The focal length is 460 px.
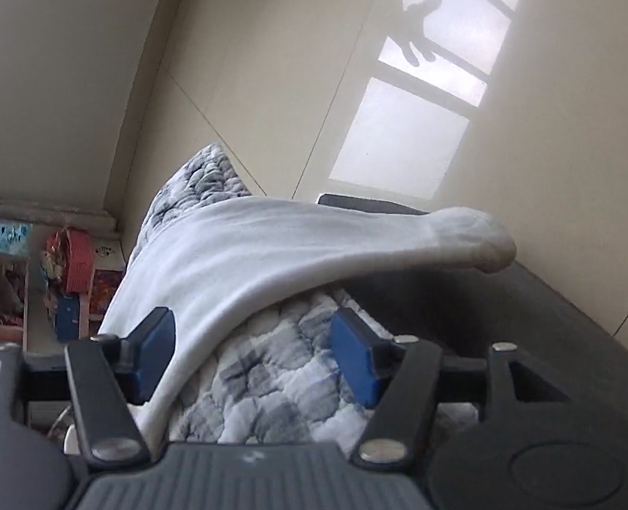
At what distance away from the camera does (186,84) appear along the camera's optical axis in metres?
1.455

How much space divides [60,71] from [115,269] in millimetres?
920

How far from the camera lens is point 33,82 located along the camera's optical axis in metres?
1.571

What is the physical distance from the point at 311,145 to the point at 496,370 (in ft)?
2.621

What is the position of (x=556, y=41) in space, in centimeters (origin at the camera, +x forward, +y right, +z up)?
(44.6, 30.2, 24.3)

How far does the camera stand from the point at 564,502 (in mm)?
47

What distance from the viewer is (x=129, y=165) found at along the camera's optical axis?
6.487ft

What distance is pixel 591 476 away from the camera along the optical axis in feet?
0.165

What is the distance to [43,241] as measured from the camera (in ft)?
6.040

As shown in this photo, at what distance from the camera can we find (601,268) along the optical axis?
1.365 ft

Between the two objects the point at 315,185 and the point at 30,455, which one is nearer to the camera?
the point at 30,455

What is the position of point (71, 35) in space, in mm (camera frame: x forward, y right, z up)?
(1537, -997, 909)

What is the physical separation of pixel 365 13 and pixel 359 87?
14.4 centimetres

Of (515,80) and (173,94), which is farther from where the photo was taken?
(173,94)

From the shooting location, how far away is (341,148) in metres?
0.775

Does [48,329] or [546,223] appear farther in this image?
[48,329]

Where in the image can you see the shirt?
(247, 256)

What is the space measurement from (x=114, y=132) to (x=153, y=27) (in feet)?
1.701
